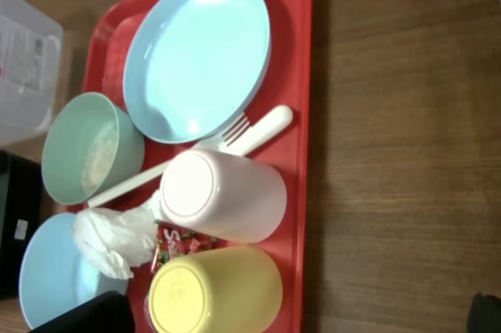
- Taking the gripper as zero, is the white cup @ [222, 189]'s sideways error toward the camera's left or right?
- left
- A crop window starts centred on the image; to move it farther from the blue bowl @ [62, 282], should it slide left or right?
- right
